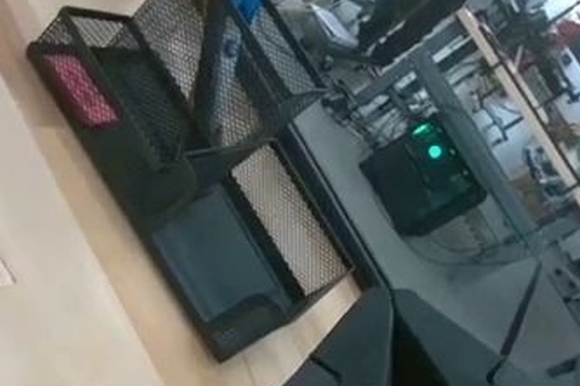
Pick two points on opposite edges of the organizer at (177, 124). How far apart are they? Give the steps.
Actual span ≈ 13.6 cm
Edges: (118, 201), (311, 80)
Span in pixels = √((311 - 118)² + (201 - 80)²) = 228 px
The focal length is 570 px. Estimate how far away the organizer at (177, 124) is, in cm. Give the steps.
Depth = focal length · actual span / span in pixels = 570 · 13.6 / 228 = 34.0 cm
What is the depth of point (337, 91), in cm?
313.0
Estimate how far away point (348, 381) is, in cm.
6.8
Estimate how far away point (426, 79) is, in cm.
295.7
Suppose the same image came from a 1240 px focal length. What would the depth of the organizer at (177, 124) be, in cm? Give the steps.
Depth = focal length · actual span / span in pixels = 1240 · 13.6 / 228 = 74.0 cm
